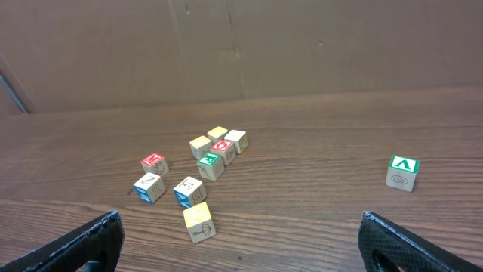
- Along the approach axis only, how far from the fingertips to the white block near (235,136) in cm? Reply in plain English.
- In the gripper's forward direction, the gap from the tips to the white block near (235,136) measures 32.0 cm.
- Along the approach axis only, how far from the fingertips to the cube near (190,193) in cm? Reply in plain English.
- In the gripper's forward direction, the gap from the tips to the cube near (190,193) measures 19.3 cm.
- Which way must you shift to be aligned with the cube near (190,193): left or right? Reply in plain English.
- To reach the cube near (190,193), the hand has to go left.
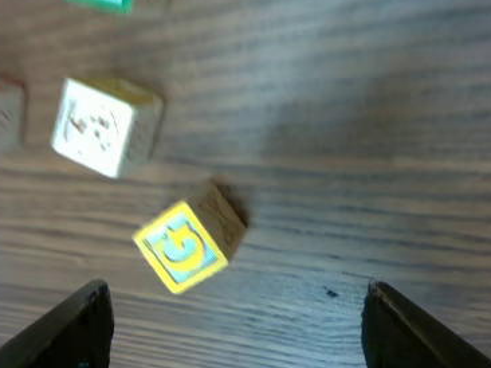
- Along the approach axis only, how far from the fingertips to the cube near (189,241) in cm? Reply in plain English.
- In the gripper's forward direction, the gap from the tips to the cube near (189,241) measures 6.4 cm.
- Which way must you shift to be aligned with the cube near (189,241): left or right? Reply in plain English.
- To reach the cube near (189,241), the hand has to go left.
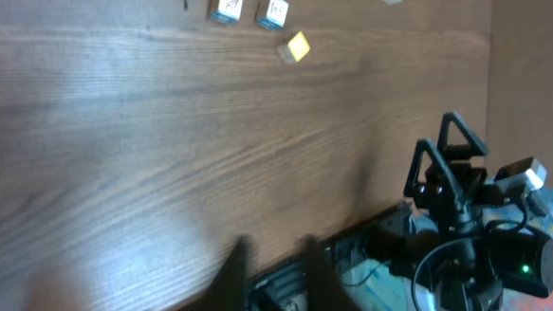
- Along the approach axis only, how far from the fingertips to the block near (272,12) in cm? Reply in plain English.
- In the gripper's forward direction, the gap from the tips to the block near (272,12) measures 37.4 cm.
